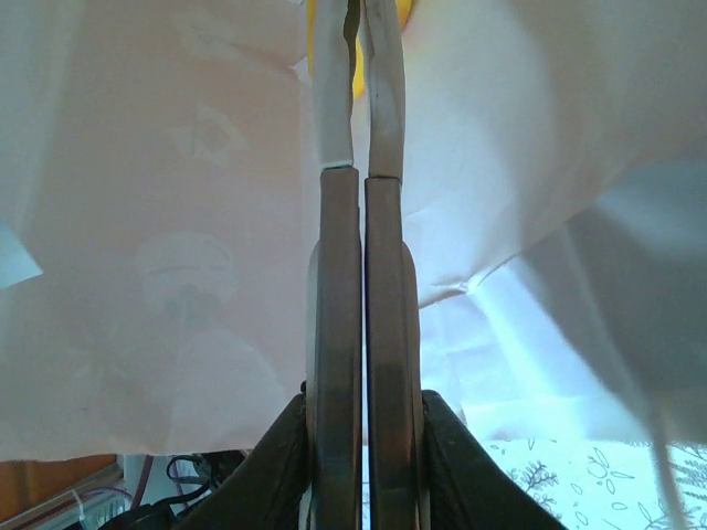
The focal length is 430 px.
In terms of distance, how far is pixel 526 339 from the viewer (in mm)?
213

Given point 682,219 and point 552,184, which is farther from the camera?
point 552,184

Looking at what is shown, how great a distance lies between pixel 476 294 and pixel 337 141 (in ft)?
0.521

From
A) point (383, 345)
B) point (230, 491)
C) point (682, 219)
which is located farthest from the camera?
point (682, 219)

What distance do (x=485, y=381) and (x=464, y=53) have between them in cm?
16.7

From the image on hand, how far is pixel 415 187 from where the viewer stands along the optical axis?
236mm

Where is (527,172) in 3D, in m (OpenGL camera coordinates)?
(0.078, 0.044, -0.195)

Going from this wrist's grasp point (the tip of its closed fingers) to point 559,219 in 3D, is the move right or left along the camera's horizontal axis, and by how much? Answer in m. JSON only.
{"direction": "right", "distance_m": 0.088}

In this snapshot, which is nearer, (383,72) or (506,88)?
(383,72)

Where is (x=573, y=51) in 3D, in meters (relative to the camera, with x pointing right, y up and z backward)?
(0.090, 0.089, -0.175)

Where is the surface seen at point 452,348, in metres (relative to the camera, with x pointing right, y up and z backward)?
(0.055, -0.045, -0.242)

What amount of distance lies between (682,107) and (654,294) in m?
0.072

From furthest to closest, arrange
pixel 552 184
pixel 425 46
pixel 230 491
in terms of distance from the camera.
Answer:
pixel 425 46 → pixel 552 184 → pixel 230 491

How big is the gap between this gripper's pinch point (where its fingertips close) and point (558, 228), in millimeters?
139

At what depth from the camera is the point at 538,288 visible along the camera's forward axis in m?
0.204

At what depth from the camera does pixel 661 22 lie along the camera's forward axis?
0.516 ft

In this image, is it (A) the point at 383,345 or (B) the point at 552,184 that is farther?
(B) the point at 552,184

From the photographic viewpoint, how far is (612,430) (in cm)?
19.3

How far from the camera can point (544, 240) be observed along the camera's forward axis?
19.6 centimetres

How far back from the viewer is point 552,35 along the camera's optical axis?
0.179m

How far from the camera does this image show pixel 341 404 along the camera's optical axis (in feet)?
0.252

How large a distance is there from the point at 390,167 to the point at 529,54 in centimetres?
14.0

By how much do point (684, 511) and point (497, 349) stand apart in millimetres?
99

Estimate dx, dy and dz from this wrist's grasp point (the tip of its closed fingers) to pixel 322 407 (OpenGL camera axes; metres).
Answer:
(-0.008, 0.007, 0.017)

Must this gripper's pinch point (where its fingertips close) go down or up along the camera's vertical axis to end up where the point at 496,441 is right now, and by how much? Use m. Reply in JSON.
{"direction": "down", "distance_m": 0.062}

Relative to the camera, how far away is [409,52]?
227 mm

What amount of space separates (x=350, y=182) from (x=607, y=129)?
0.139 meters
